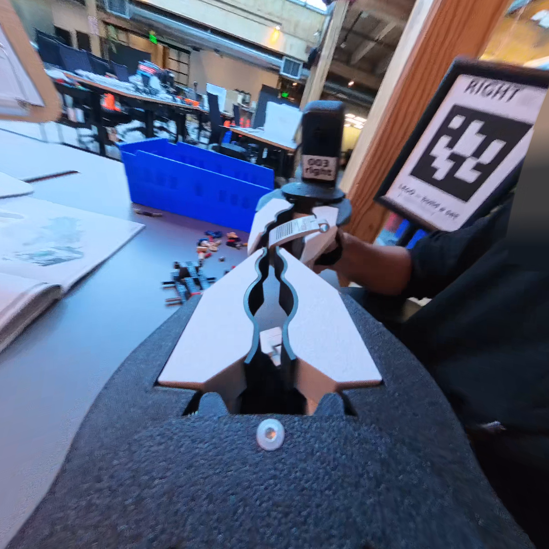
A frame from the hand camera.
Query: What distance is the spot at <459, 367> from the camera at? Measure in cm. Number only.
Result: 27.5
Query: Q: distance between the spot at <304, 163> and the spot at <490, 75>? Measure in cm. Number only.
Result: 47.6
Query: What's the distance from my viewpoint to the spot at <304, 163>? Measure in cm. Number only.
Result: 27.3
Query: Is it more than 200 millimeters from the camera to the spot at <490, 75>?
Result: Yep.
